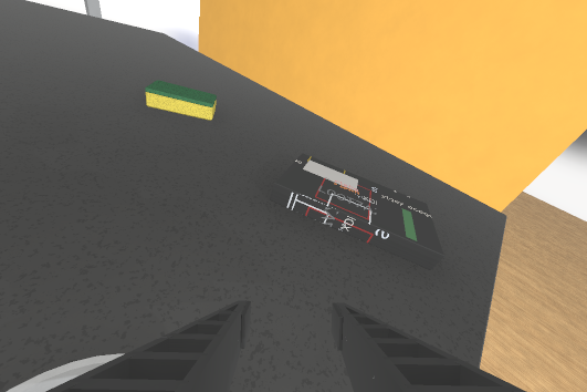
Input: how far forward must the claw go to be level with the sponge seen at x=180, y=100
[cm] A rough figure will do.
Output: About 26 cm
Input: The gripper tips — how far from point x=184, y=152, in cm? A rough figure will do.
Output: About 26 cm
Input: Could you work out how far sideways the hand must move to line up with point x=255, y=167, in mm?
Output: Left: 46 mm
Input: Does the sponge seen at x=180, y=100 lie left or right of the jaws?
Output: Left
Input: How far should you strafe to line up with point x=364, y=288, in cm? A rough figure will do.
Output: Right: 6 cm
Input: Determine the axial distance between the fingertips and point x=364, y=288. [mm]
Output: About 70 mm
